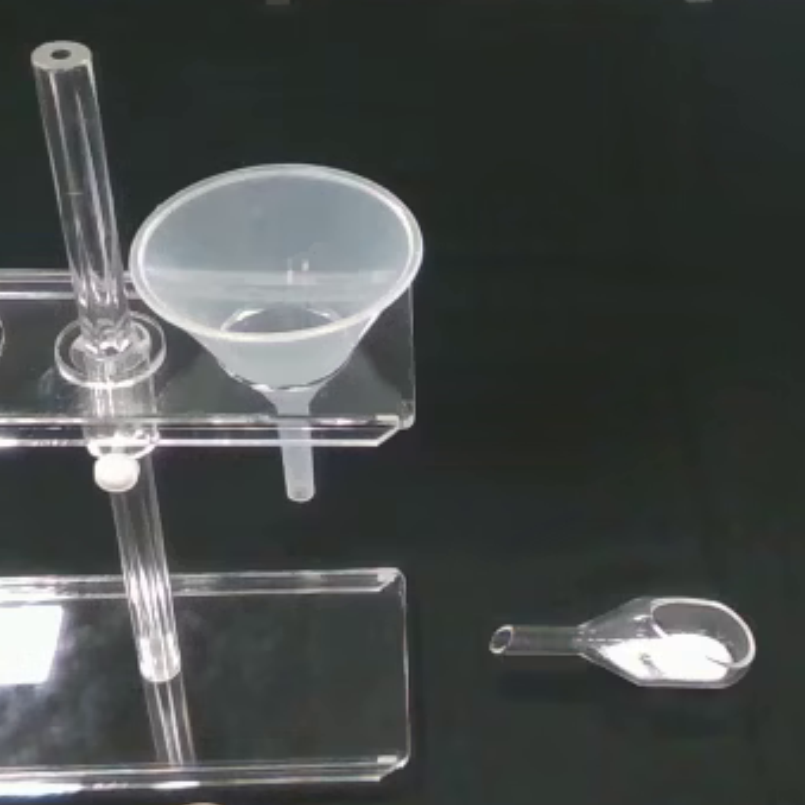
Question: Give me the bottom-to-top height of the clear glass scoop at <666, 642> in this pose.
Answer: 19mm

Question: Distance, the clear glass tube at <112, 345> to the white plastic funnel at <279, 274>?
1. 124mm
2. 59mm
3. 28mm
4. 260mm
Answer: 2

